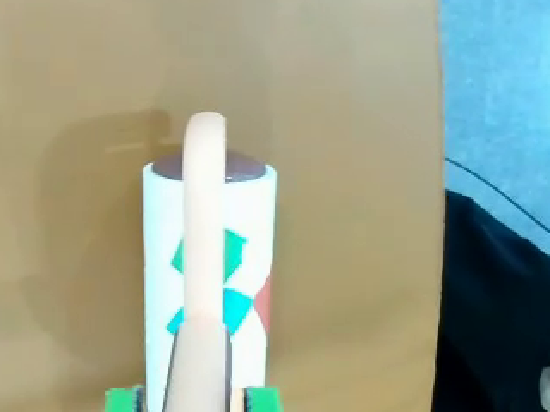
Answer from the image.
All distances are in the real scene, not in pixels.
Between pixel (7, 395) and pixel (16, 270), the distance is 0.056 meters.
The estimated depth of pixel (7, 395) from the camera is 0.231 meters.
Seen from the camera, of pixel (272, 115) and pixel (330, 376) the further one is pixel (330, 376).
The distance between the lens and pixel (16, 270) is 0.221 meters.
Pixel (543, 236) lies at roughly 1.585 meters from the camera.
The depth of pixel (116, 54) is 0.217 meters.
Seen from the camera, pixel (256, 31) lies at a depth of 0.238 meters.
